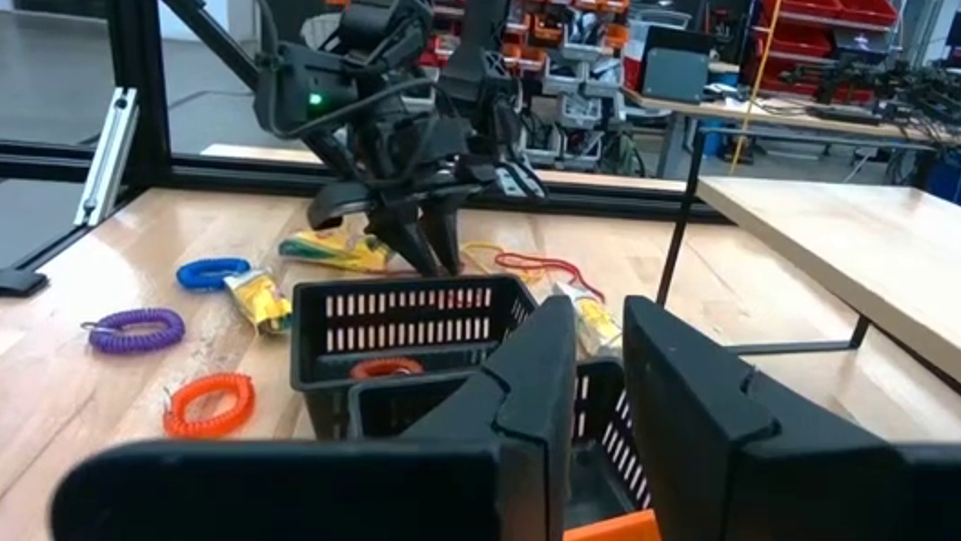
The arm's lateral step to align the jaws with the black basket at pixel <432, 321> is 9cm left.
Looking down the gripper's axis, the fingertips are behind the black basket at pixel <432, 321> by 27cm.
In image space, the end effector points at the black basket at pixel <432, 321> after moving down.
